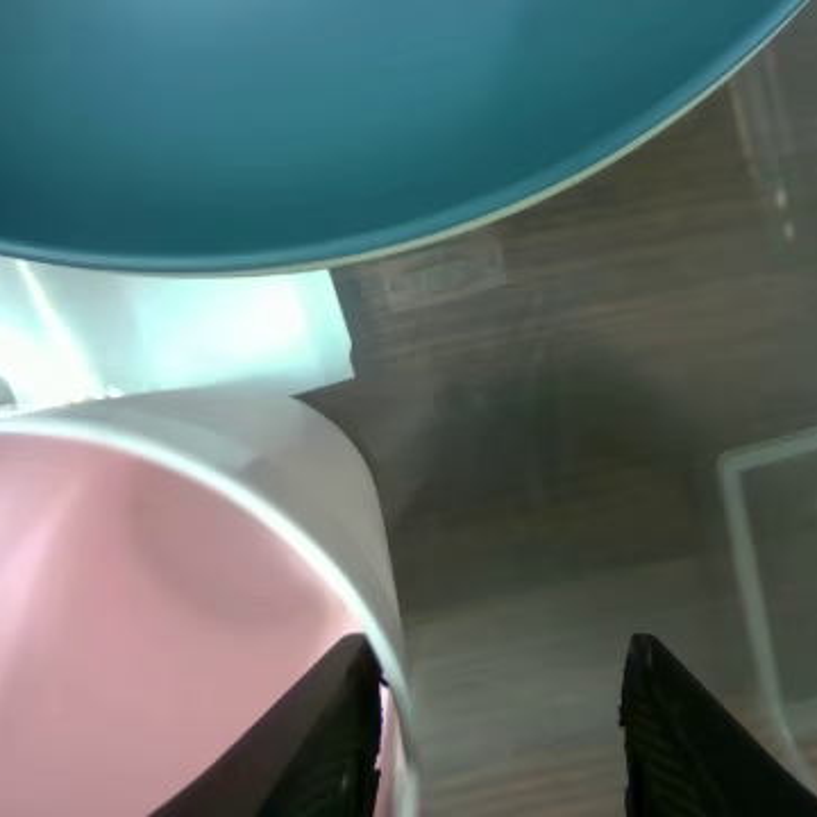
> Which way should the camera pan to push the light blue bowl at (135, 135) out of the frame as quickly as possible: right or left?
right
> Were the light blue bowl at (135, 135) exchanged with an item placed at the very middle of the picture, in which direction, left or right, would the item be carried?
left
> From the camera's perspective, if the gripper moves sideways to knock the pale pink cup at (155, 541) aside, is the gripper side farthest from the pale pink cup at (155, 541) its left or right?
right
